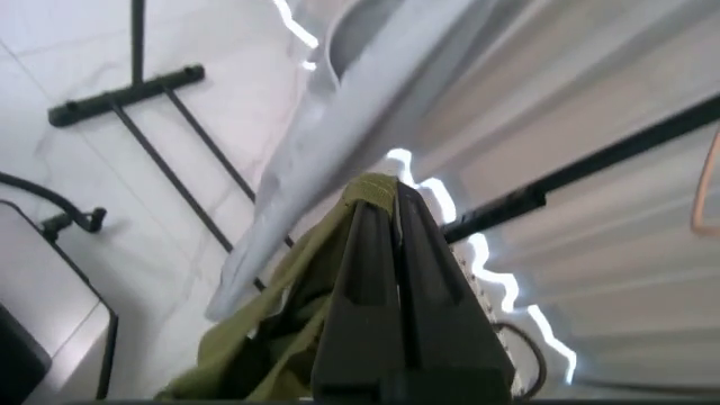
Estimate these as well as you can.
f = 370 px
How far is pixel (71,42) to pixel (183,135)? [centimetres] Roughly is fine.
About 36 centimetres

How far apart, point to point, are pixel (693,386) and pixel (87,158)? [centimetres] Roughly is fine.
About 182 centimetres

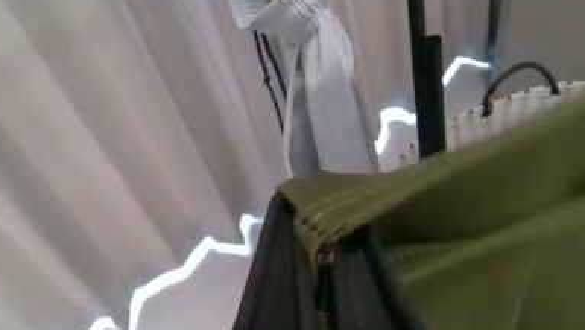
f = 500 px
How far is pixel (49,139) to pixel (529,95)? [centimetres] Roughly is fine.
About 103 centimetres

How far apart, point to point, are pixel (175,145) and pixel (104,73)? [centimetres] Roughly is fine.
About 27 centimetres

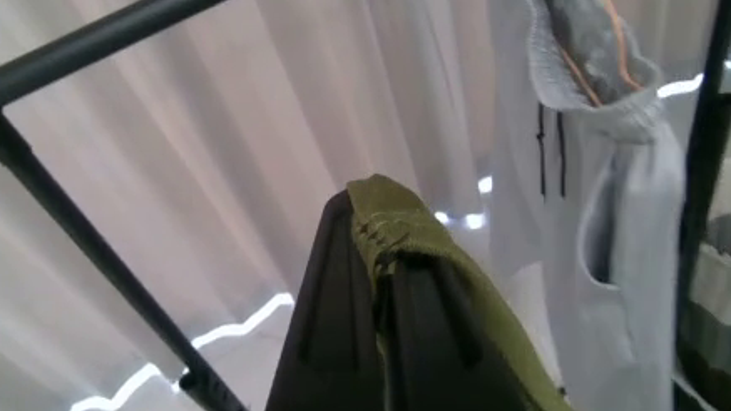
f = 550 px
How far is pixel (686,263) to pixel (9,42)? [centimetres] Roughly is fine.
About 119 centimetres

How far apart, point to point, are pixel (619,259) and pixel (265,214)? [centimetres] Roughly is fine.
About 104 centimetres

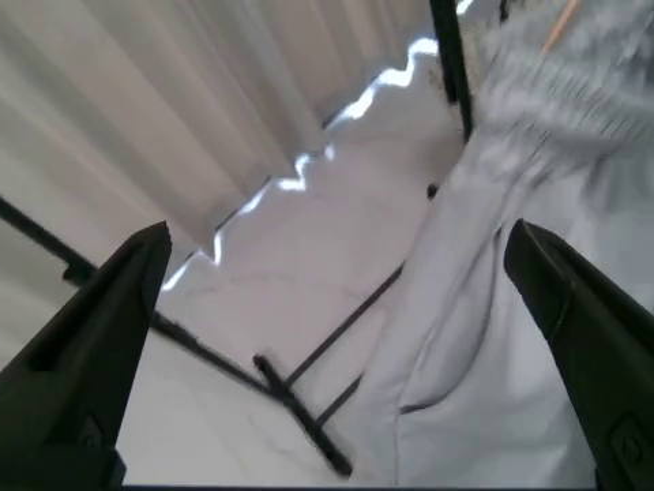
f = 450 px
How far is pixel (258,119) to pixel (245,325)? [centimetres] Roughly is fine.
About 65 centimetres

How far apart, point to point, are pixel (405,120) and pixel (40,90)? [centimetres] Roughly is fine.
About 112 centimetres

